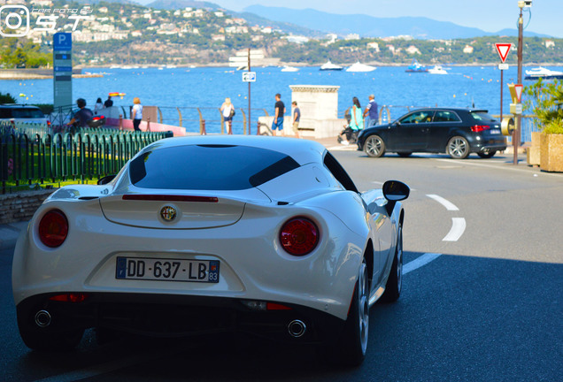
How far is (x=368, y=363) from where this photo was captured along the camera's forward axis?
5117mm

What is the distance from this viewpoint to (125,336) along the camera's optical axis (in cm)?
562

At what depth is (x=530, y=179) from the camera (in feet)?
62.0

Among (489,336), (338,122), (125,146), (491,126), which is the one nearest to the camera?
(489,336)

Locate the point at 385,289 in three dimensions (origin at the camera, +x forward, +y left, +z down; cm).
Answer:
(695, -83, 79)

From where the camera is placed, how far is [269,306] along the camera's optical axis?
451cm

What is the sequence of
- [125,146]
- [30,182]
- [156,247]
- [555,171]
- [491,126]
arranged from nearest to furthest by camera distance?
[156,247]
[30,182]
[125,146]
[555,171]
[491,126]

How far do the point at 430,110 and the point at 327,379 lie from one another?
22.6 metres

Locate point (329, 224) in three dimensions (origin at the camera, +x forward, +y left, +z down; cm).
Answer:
(469, -26, 18)

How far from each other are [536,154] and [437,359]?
58.6 feet

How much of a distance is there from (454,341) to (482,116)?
69.1 ft

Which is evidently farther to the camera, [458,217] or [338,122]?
[338,122]

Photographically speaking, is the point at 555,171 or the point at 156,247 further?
the point at 555,171

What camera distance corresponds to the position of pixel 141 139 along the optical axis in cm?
1661

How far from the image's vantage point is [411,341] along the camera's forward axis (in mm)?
5641

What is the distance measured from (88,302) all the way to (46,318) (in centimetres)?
35

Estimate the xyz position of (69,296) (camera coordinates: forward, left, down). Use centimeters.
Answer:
(464, 113, 56)

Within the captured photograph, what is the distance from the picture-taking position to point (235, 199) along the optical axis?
4.56 meters

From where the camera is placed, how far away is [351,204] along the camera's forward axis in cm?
526

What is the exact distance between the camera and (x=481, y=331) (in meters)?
5.95

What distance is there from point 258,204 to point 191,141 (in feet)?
4.58

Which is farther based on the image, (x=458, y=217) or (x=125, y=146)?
(x=125, y=146)

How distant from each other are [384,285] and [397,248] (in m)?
0.64
